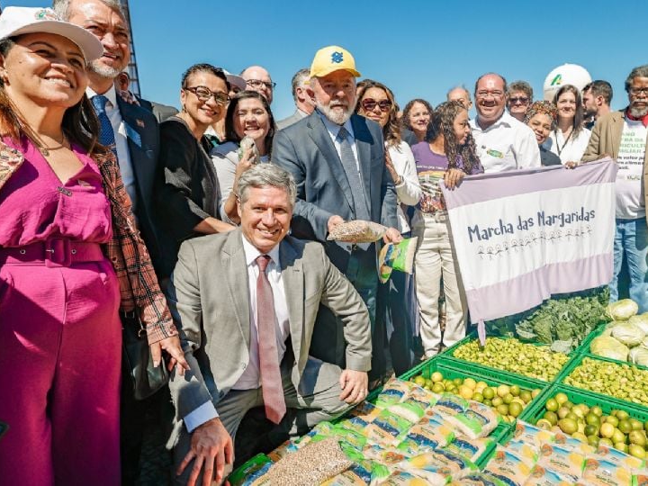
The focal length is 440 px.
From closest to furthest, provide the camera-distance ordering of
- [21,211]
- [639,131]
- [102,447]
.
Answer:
[21,211]
[102,447]
[639,131]

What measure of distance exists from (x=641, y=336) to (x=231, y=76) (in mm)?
4929

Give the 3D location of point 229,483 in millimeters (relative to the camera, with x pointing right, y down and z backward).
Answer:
(-514, 1319, -2471)

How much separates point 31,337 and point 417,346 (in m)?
4.35

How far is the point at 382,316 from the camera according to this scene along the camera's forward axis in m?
4.35

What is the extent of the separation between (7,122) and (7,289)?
2.02 feet

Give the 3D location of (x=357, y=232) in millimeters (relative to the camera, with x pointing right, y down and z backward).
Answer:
(240, -72, -3053)

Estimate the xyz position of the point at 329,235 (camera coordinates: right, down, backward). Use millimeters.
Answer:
(49, -56, -3193)

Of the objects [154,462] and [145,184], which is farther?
[154,462]

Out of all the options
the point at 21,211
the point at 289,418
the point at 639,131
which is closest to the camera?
the point at 21,211

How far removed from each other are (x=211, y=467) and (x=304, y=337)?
3.12 ft

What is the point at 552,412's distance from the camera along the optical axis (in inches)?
128

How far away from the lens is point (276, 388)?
112 inches

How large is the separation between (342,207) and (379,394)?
1485 mm

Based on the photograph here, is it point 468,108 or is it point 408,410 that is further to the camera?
point 468,108

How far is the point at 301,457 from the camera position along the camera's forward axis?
8.17ft

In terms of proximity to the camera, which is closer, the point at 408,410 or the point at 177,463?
the point at 177,463

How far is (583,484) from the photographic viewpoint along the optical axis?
2368 millimetres

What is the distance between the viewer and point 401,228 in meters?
4.46

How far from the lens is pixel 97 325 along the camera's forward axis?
1940mm

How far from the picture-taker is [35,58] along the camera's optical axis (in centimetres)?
178

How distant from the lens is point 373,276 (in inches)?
150

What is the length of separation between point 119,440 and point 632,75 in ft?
20.0
